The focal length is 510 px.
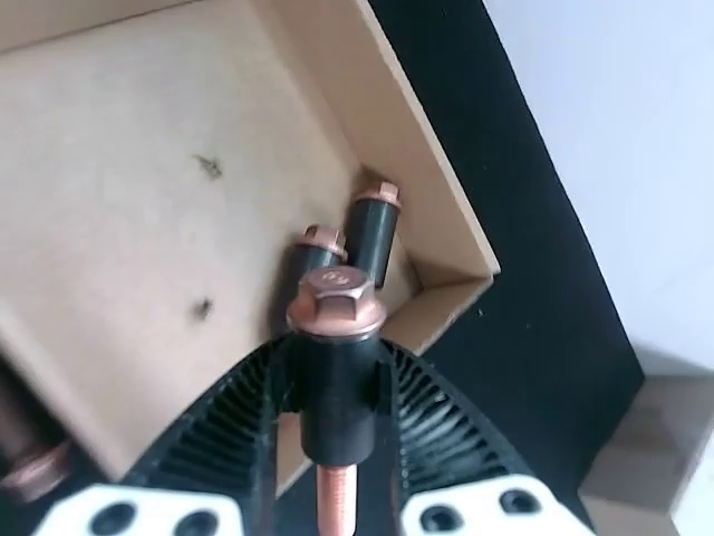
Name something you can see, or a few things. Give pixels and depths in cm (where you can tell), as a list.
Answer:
- cardboard box (111, 168)
- sleeved bolt (334, 305): 10.9 cm

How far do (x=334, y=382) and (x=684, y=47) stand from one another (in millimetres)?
254

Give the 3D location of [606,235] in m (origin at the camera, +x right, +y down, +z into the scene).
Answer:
(0.167, -0.017, 0.335)

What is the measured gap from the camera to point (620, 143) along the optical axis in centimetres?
29.4

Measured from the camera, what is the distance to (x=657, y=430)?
1.081ft

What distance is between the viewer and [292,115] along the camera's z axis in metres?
0.233

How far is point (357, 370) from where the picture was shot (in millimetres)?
112

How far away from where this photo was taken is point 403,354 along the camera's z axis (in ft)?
0.388

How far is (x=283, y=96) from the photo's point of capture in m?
0.232

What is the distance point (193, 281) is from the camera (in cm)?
19.6

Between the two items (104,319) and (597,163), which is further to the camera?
(597,163)

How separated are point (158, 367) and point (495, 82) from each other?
268 millimetres

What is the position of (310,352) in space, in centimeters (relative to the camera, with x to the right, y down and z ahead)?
(-0.9, 2.0, 11.2)

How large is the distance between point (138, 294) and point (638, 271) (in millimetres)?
303

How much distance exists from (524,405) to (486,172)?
14.2cm

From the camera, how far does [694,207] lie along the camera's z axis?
0.284m

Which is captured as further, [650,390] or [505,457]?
[650,390]
